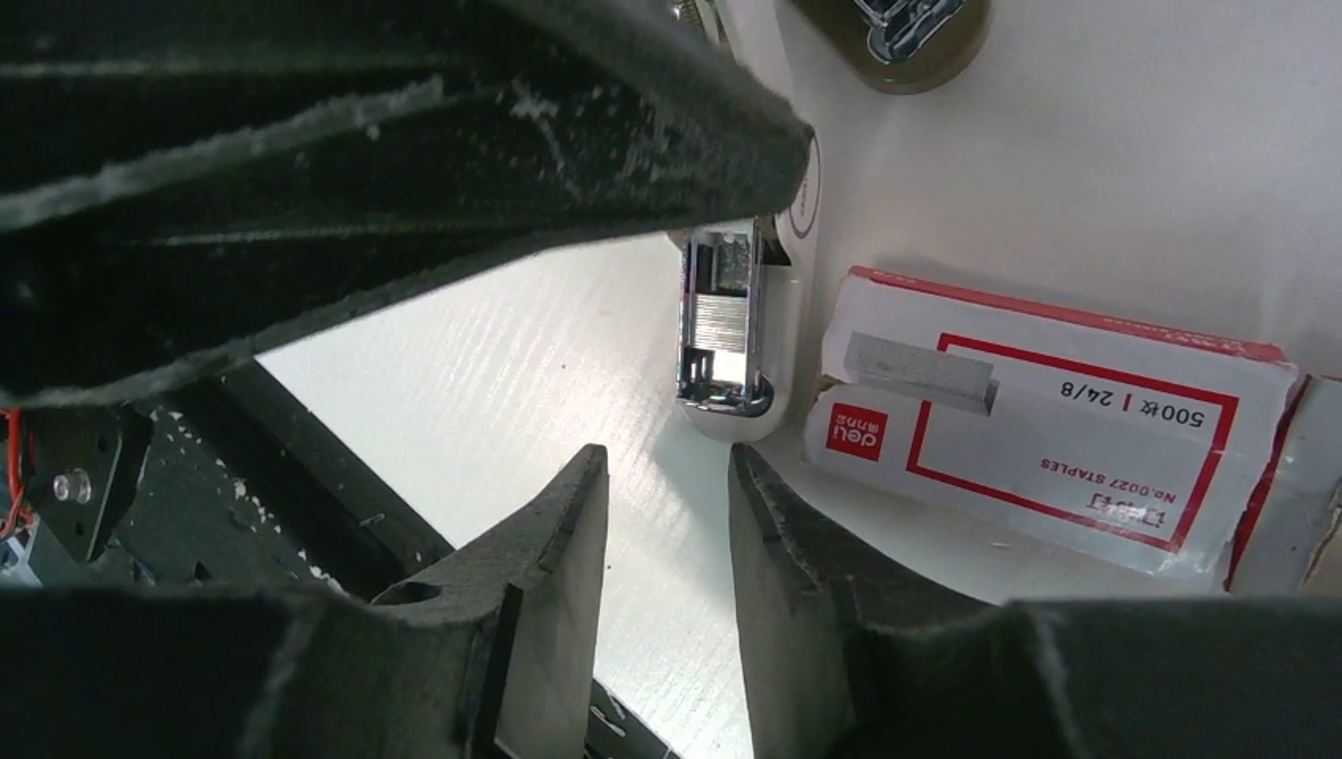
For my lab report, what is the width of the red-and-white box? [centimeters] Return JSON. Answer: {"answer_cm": 3.7}
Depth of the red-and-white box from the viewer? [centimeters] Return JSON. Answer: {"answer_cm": 10.7}
